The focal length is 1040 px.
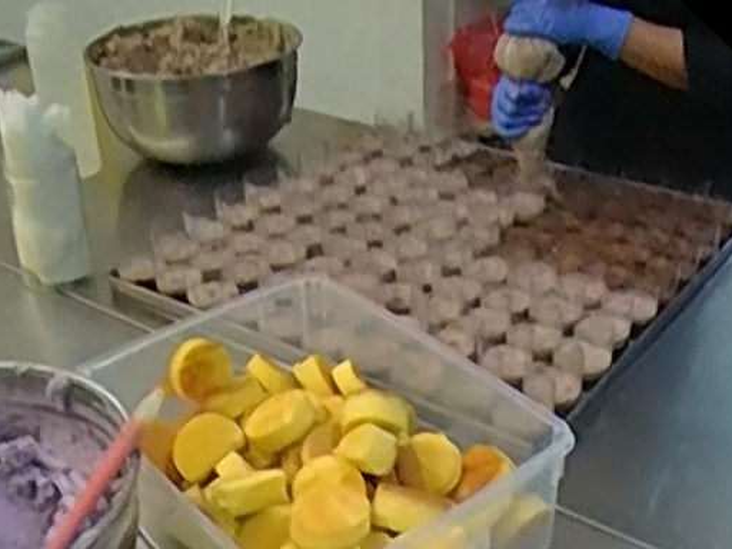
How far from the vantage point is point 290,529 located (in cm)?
79.8

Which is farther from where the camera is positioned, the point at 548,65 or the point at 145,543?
the point at 548,65

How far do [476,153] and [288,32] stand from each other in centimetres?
37.6

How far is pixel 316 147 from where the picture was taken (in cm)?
153.8

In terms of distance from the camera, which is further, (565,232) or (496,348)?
(565,232)

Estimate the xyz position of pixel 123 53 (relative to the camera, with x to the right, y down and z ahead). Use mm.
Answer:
(-371, -338, 1586)

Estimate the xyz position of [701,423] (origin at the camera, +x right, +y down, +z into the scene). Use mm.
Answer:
(333, 148, 1042)

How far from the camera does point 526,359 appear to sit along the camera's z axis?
1.06m

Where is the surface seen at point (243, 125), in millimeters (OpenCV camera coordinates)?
(-185, -226, 1568)

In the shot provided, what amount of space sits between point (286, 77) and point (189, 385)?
28.38 inches

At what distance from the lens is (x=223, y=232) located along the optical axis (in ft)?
4.35

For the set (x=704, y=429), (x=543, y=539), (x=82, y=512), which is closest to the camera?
(x=82, y=512)

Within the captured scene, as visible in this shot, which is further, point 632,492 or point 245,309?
point 245,309

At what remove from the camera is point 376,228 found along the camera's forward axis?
4.356 feet

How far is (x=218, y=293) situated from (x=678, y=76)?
668 mm

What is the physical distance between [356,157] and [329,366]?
0.56 metres

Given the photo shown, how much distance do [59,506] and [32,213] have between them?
1.740 feet

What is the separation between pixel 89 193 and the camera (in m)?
1.52

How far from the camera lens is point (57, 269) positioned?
1265mm

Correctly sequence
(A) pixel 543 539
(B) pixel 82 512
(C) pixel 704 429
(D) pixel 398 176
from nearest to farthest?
(B) pixel 82 512 → (A) pixel 543 539 → (C) pixel 704 429 → (D) pixel 398 176

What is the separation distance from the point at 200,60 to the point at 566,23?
53.2cm

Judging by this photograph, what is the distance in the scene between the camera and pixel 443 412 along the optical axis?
0.98 m

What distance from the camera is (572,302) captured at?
1.15 m
